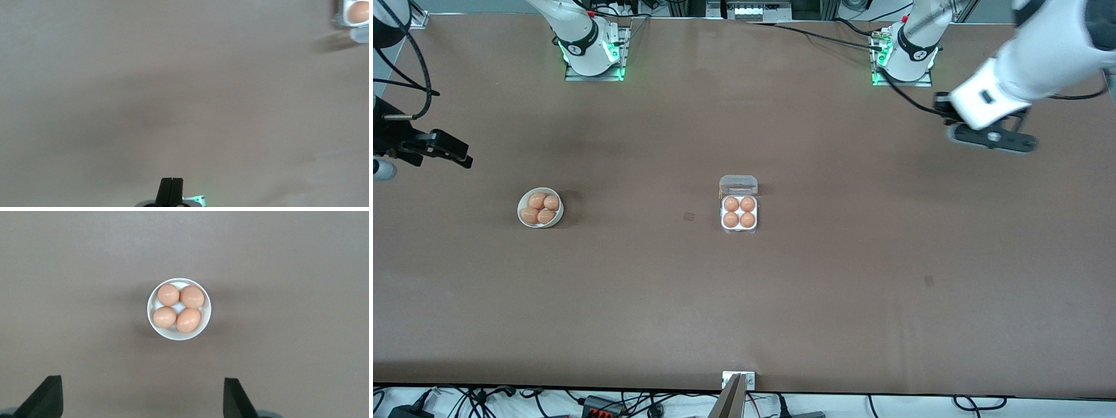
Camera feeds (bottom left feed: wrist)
How far in front of the tool tip does the bowl located at (154, 322) sit along the tool axis, ignoring sideways offset? In centimetres, please. Leave out the unit. 35
